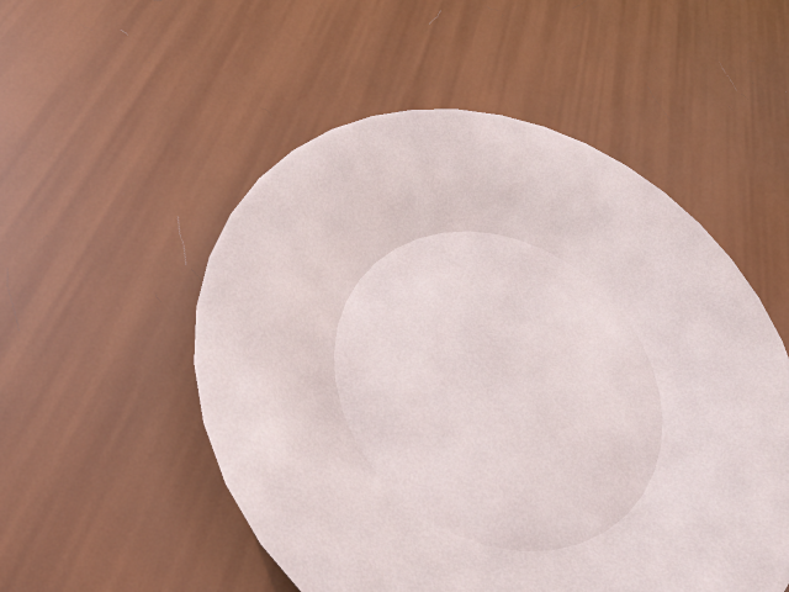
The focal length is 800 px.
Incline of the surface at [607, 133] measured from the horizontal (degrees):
0
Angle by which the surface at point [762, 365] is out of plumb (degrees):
66
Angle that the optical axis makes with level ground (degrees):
55
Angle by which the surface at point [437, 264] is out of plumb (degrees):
90
